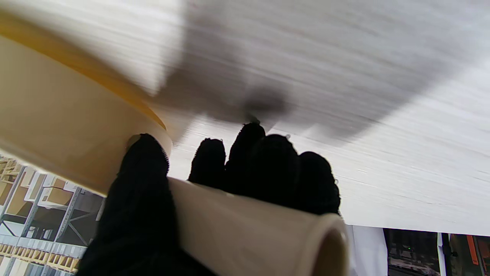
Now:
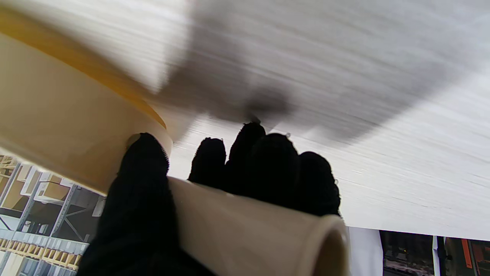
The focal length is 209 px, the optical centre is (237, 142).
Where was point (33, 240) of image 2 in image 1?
[38, 246]
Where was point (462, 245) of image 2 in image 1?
[467, 241]
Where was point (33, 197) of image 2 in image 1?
[37, 203]
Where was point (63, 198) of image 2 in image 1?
[67, 203]
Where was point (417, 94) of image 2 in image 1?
[422, 92]
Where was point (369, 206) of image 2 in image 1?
[373, 205]
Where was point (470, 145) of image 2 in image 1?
[475, 141]
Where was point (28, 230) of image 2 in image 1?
[32, 236]
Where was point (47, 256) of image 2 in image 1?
[52, 261]
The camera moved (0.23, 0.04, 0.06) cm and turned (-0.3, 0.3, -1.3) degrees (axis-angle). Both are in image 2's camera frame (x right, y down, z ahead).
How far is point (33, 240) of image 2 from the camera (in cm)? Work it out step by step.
Same point in image 1: (38, 246)
Lens distortion: small
Without the rotation = (38, 246) rotated by (0.3, -0.3, 1.3) degrees = (34, 241)
Parallax in x = 34 - 33 = 1 px, too small to triangulate
Depth ≈ 62.5 cm
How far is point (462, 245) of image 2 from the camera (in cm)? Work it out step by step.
Same point in image 1: (467, 241)
Lens distortion: too large to triangulate
Depth ≈ 92.5 cm
